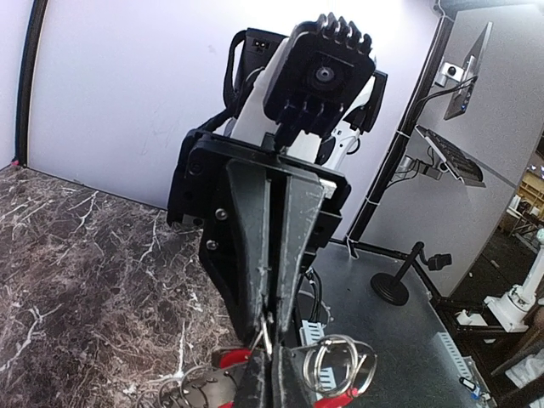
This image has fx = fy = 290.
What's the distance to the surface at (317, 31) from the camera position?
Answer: 3.7 in
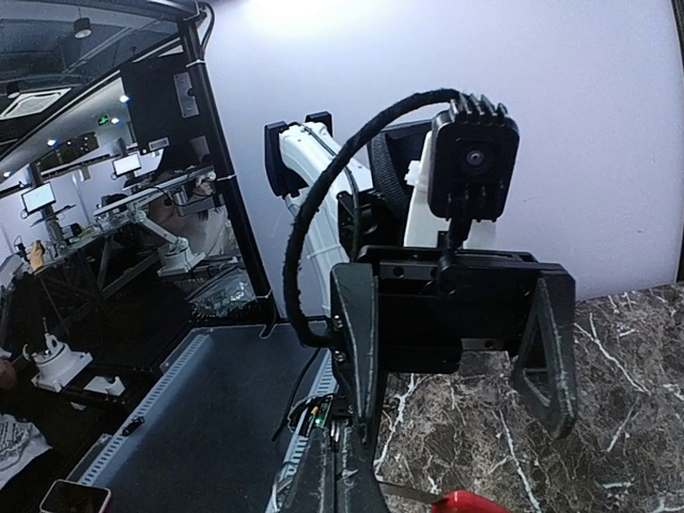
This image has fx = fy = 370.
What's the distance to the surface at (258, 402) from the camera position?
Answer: 23.7 in
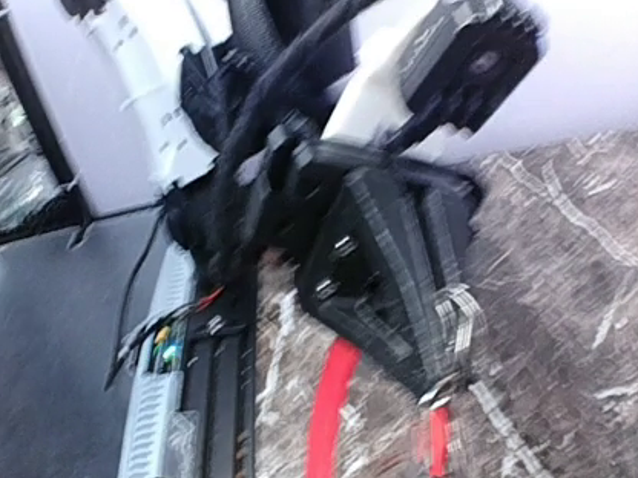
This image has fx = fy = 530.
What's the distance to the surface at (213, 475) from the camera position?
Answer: 16.1 in
